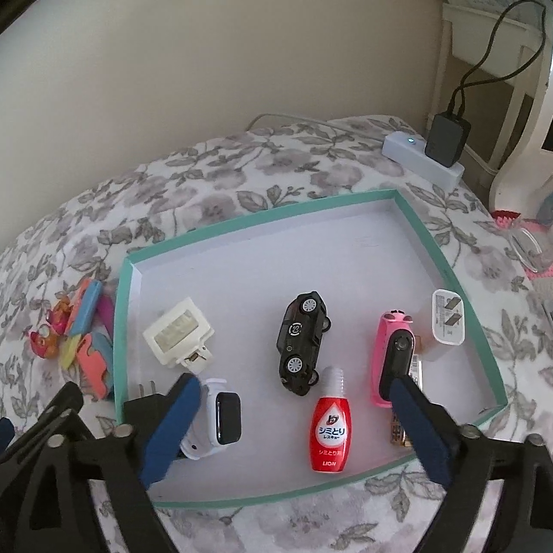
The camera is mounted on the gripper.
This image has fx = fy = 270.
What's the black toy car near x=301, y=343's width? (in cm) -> 3.1 cm
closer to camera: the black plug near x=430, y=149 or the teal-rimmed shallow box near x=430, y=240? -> the teal-rimmed shallow box
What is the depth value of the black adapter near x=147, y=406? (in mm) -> 166 mm
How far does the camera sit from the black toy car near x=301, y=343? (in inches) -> 7.0 in
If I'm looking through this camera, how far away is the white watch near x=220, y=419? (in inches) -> 6.2 in
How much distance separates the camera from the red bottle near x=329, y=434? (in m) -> 0.158 m
